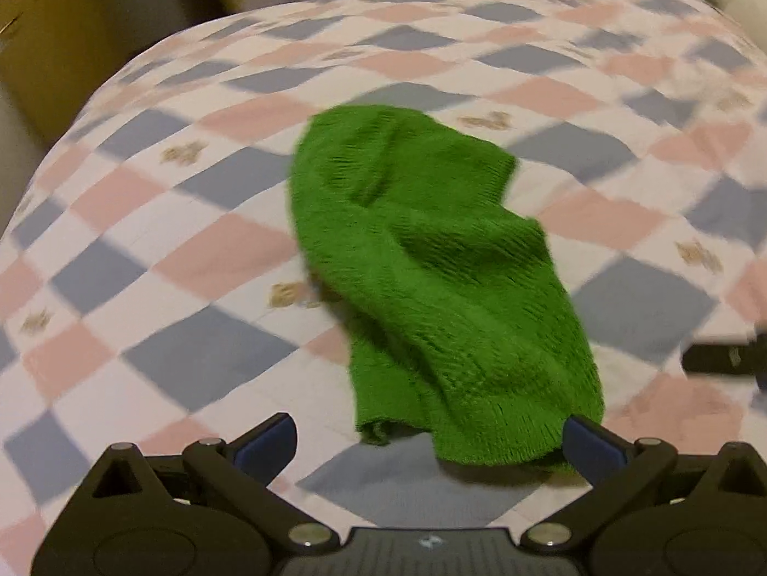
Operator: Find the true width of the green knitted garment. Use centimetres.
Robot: 21.1
